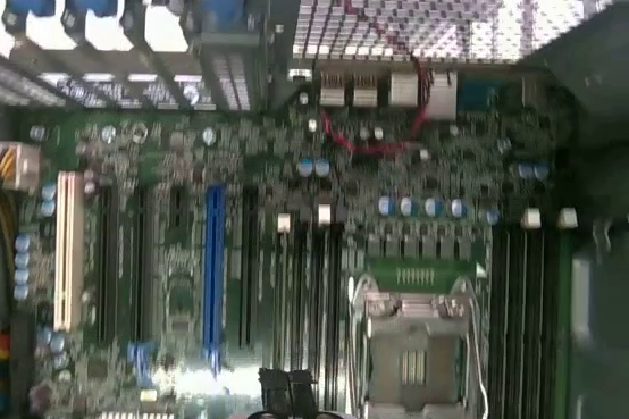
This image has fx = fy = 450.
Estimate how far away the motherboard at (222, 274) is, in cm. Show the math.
True span ≈ 27.3 cm
Edge pixels: (15, 289), (491, 255)
Span in pixels = sqrt((491 - 15)^2 + (289 - 255)^2) = 477 px
Depth = focal length * true span / span in pixels = 450 * 27.3 / 477 = 25.8 cm
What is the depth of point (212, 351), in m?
0.250
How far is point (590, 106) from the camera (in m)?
0.209
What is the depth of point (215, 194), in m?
0.252
